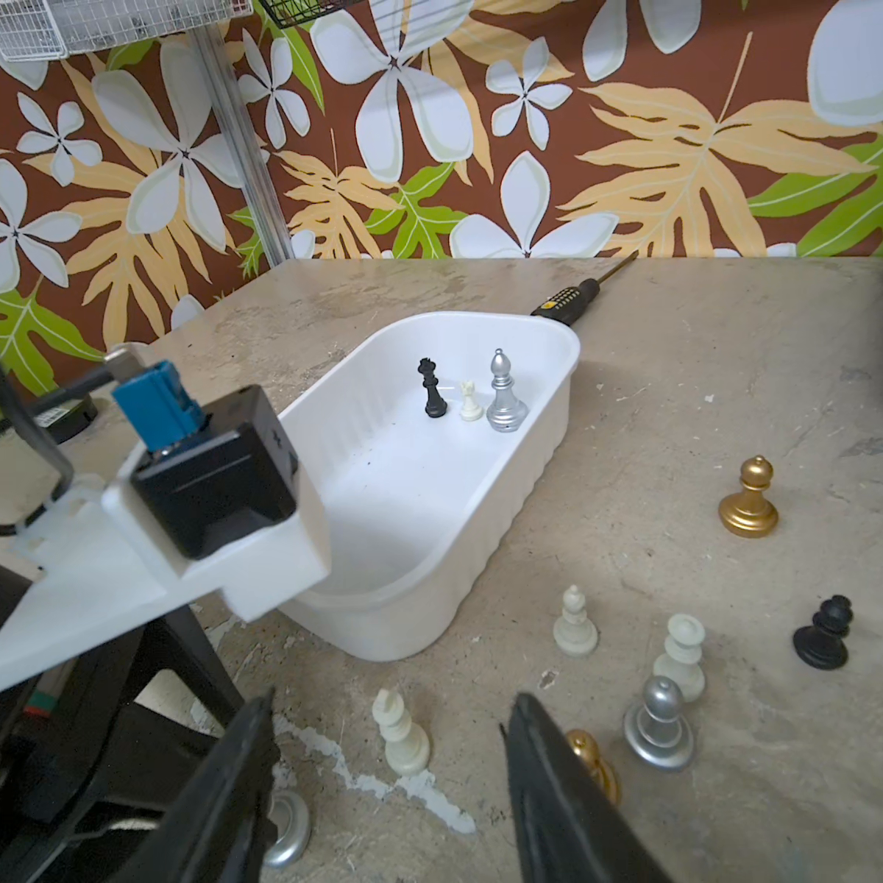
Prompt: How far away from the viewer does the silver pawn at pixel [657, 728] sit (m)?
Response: 0.188

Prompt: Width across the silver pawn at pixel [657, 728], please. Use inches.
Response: 1.0

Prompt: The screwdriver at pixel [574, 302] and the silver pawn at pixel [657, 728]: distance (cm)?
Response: 34.5

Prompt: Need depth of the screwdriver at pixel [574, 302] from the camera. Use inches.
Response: 17.6

